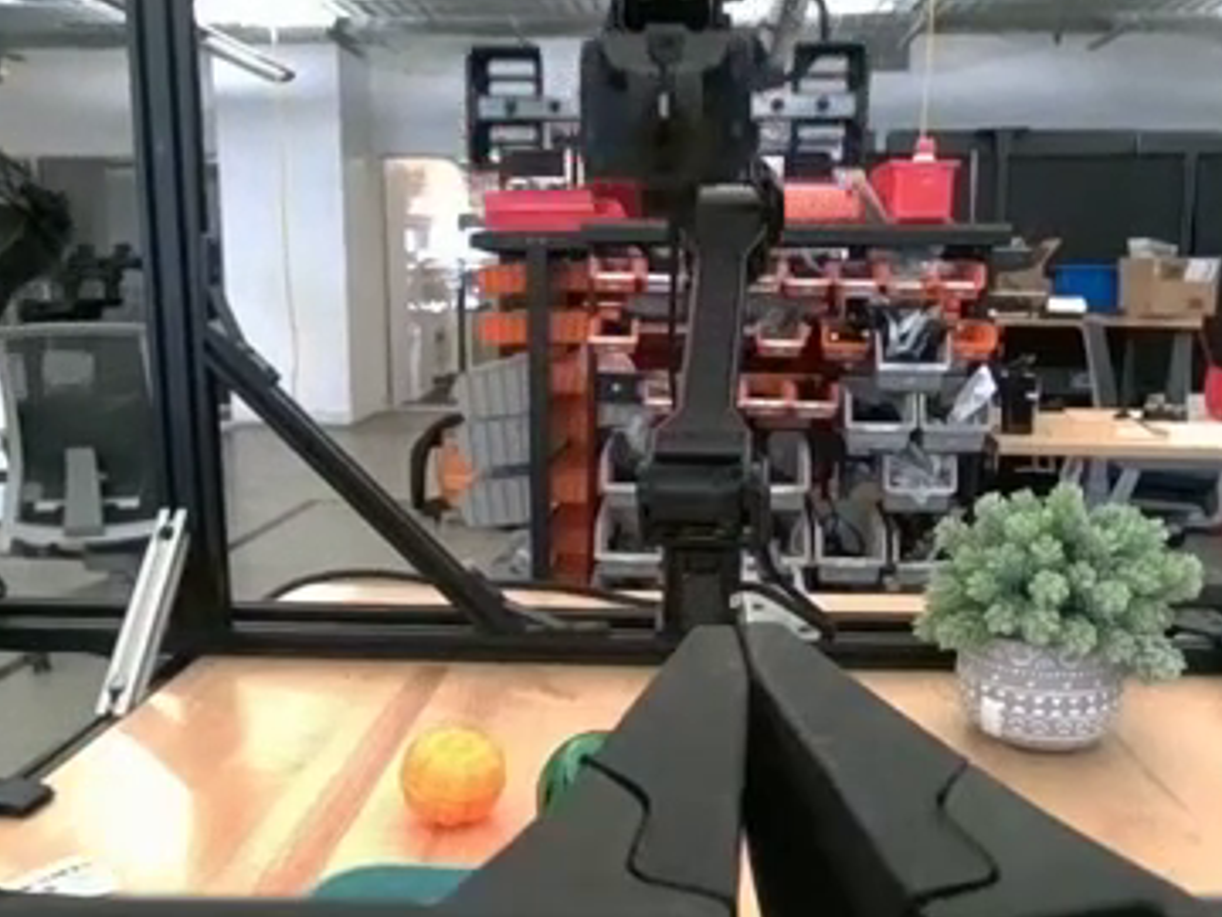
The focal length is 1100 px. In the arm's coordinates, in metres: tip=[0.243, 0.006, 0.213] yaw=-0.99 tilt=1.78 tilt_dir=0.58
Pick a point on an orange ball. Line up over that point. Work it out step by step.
Orange ball: at (446, 779)
Going straight down, the gripper lands: below the picture
Offset right in the picture ≈ -0.098 m
Offset up in the picture ≈ 0.393 m
Picture right, in the arm's axes = (cos(yaw), sin(yaw)) = (cos(-0.99), sin(-0.99)) = (0.549, -0.836)
Picture up, in the arm's axes = (-sin(yaw), cos(yaw)) = (0.836, 0.549)
Move = offset right × picture right + offset up × picture up = -0.098 × (0.549, -0.836) + 0.393 × (0.836, 0.549) = (0.275, 0.298) m
Target = tip + move = (0.243, 0.006) + (0.275, 0.298) = (0.518, 0.304) m
Distance to move = √(0.275² + 0.298²) = 0.405 m
Already lined up (within 0.02 m)? 0.405 ≥ 0.02, so no
